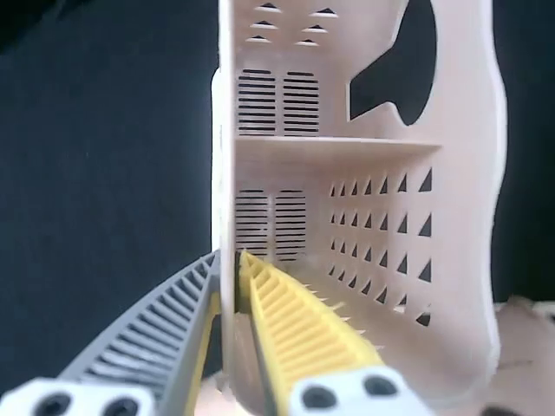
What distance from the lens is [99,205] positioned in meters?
0.311

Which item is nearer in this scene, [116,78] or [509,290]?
[509,290]

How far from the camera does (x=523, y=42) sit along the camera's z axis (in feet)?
0.883

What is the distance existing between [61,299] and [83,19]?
23.2 cm

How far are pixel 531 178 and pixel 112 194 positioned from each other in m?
0.302

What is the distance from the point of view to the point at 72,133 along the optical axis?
1.057 ft

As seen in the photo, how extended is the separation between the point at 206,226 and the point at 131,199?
0.215 feet

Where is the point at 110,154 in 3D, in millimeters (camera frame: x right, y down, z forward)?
(-133, -42, 314)

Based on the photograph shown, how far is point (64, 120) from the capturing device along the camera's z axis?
0.324 m

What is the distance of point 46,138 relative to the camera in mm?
326

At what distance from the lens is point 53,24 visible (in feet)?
1.099

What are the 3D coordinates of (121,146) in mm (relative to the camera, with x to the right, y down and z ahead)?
(-124, -48, 313)

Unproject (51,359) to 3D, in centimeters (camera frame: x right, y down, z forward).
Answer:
(-17.6, 11.9, 30.7)

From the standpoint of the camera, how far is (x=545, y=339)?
24.5 cm

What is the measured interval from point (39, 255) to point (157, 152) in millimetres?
128

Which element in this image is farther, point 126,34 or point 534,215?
point 126,34

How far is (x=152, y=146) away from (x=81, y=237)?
0.091 m

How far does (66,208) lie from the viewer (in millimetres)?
316

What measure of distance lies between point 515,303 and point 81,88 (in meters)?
0.361

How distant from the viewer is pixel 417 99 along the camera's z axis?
0.910 feet
